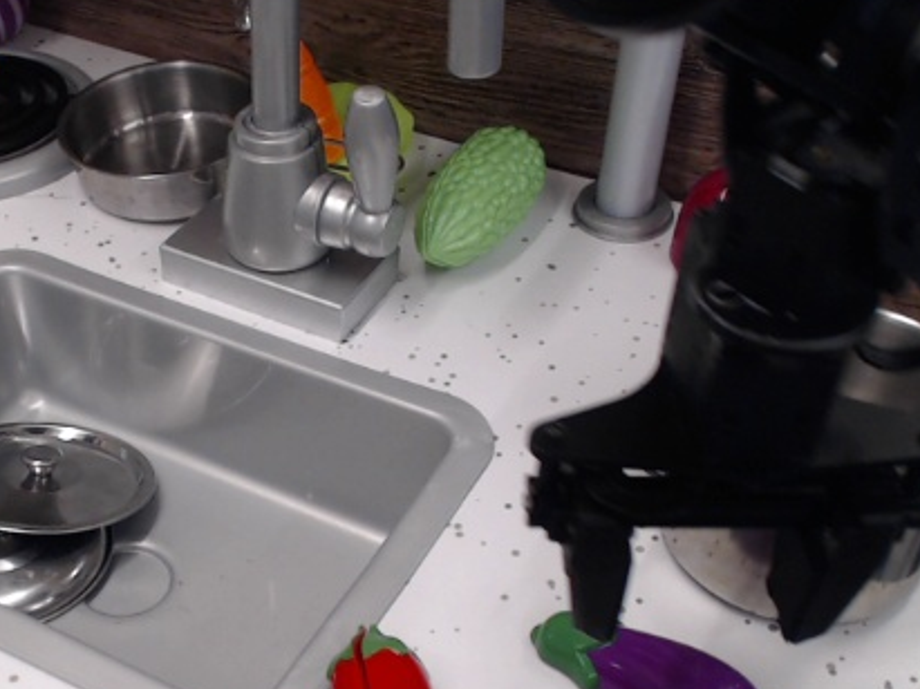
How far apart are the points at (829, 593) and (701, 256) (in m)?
0.101
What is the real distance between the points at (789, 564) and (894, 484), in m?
0.049
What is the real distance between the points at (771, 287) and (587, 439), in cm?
6.1
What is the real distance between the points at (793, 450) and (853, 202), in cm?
7.0
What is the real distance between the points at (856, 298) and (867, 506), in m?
0.064
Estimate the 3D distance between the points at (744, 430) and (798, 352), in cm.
3.2
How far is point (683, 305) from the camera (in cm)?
33.0
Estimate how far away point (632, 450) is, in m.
0.328
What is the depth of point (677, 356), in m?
0.337
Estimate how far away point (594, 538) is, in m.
0.336
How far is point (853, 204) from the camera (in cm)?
26.6
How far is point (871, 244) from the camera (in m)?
0.268
